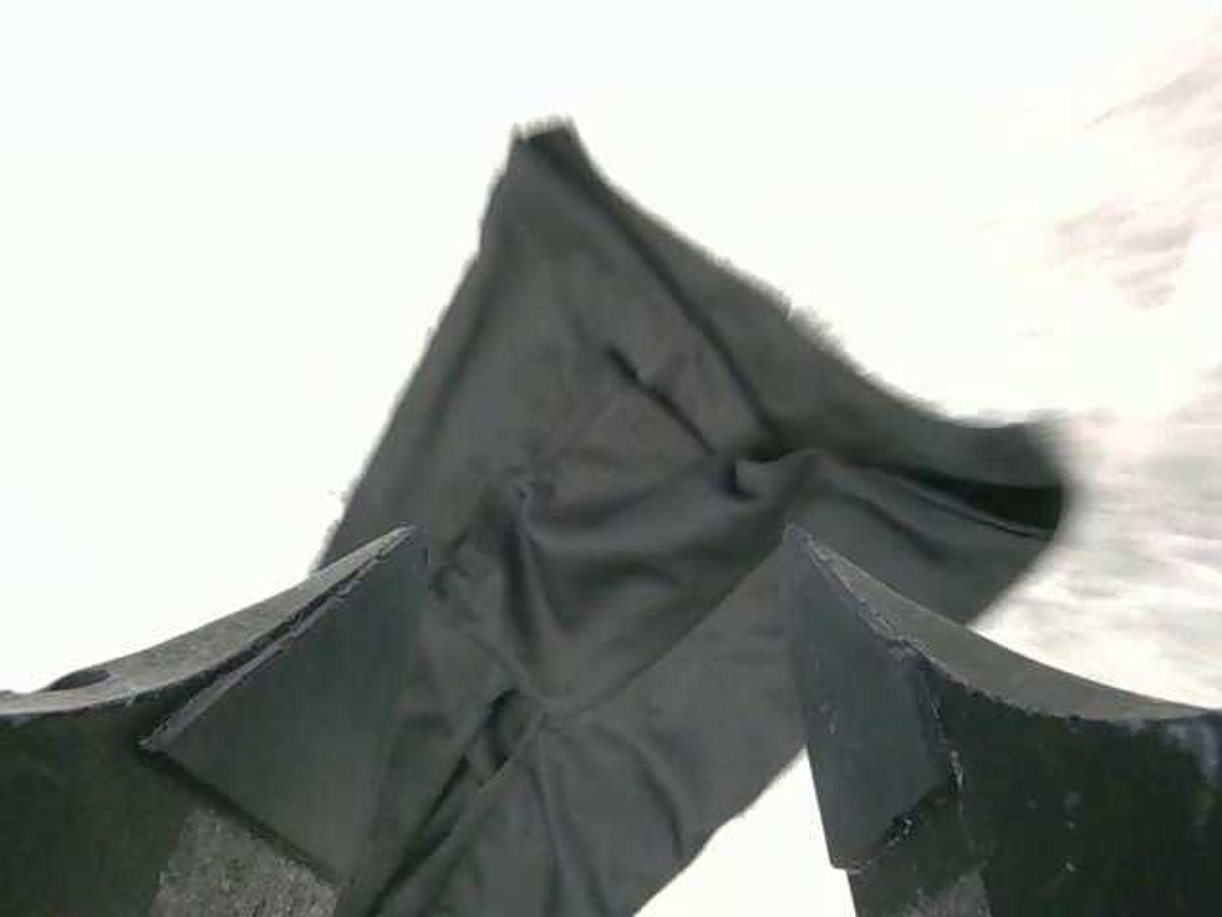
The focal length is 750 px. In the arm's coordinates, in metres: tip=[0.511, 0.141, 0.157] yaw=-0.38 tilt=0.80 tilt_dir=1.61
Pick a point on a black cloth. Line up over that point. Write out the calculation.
Black cloth: at (617, 421)
Going straight down, the gripper lands at: (767, 447)
Gap right in the picture ≈ -0.060 m
Gap up in the picture ≈ 0.007 m
Picture right, in the arm's axes = (cos(yaw), sin(yaw)) = (cos(-0.38), sin(-0.38)) = (0.929, -0.371)
Picture up, in the arm's axes = (-sin(yaw), cos(yaw)) = (0.371, 0.929)
Move = gap right × picture right + gap up × picture up = -0.060 × (0.929, -0.371) + 0.007 × (0.371, 0.929) = (-0.053, 0.029) m
Target = tip + move = (0.511, 0.141) + (-0.053, 0.029) = (0.458, 0.170) m
Length of the move = √((-0.053)² + 0.029²) = 0.060 m
Lined up before the move (within 0.02 m)? 0.060 ≥ 0.02, so no
